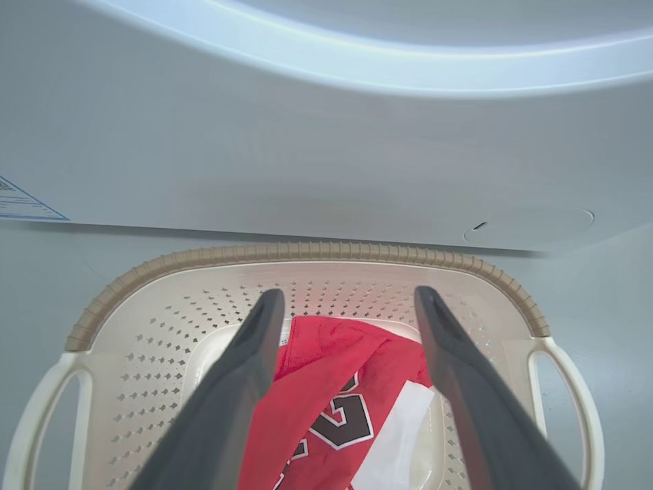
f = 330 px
<question>Can you tell how far point [532, 260] is from the camera in millimetres? Reply in plain English.</question>
<answer>About 355 mm.</answer>
<question>Point [300, 425] is how far from the camera in millimetres? Reply in plain English.</question>
<answer>The depth is 214 mm.</answer>
<question>Camera-wise, point [325, 160] or point [507, 87], which is closer? Reply in plain English.</question>
<answer>Point [507, 87], by the look of it.</answer>
<question>In three-dimensional space, how far apart are point [532, 260] and point [325, 160] in millimetres? Reply in plain English.</question>
<answer>Approximately 302 mm.</answer>
<question>Could you estimate how far point [349, 135] is from the camera in millimetres? Reply in plain English.</question>
<answer>Approximately 150 mm.</answer>
